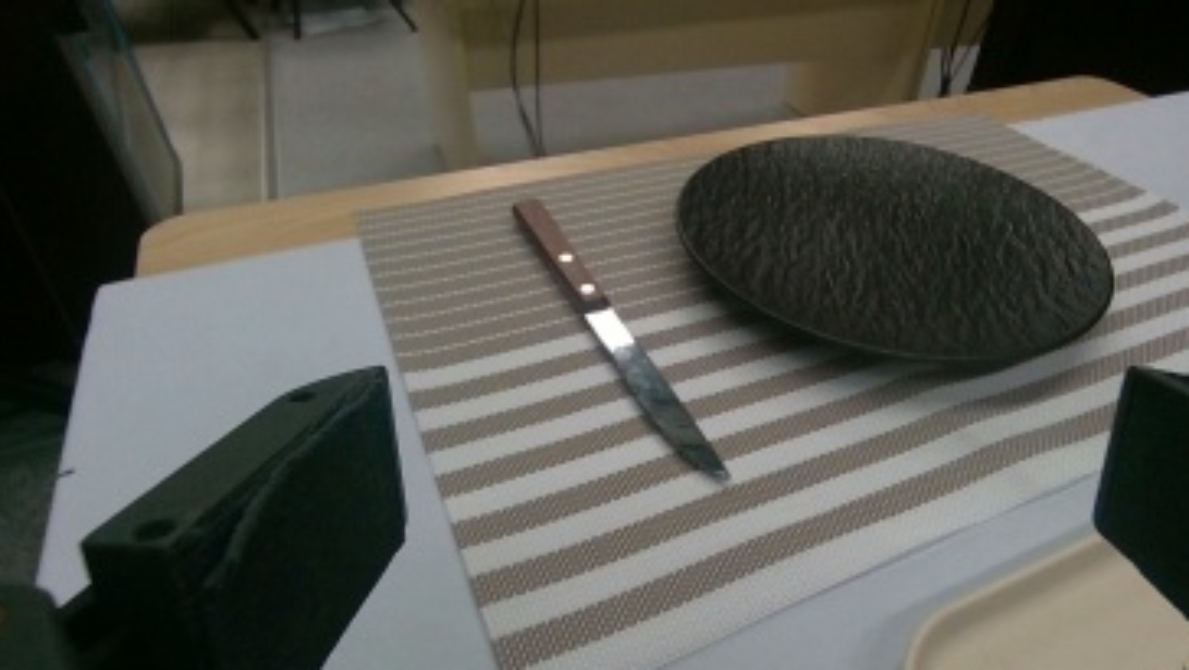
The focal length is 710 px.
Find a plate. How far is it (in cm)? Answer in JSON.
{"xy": [896, 240], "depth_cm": 36.9}
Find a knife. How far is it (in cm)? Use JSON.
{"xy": [618, 335], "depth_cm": 30.4}
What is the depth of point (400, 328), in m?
0.304
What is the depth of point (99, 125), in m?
1.081
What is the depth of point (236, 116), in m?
2.020
